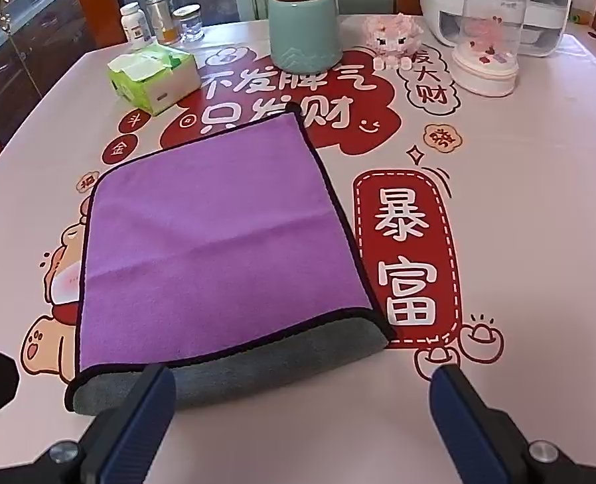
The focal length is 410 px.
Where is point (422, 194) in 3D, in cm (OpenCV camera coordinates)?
(13.5, -5.2, 42.4)

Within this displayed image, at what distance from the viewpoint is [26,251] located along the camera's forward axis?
0.444 meters

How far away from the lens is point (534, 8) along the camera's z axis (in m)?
0.512

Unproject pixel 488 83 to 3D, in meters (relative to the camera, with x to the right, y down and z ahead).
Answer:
(0.274, -0.231, 0.509)

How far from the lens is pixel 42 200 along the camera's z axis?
0.499m

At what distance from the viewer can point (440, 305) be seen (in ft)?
1.134

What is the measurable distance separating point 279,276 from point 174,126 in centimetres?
31.0

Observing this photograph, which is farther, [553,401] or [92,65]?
[92,65]

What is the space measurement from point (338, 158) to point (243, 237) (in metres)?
0.153

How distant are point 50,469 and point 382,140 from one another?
1.571 feet

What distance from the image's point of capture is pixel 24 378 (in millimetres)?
340

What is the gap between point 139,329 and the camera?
1.176ft

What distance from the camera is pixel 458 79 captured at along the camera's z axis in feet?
1.784

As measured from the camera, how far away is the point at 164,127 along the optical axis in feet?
1.818

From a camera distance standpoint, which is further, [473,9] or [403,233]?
[473,9]

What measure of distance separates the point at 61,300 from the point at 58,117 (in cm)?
42.3

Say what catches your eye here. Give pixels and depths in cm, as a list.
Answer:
- towel (215, 255): 39.9 cm

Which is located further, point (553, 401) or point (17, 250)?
point (17, 250)
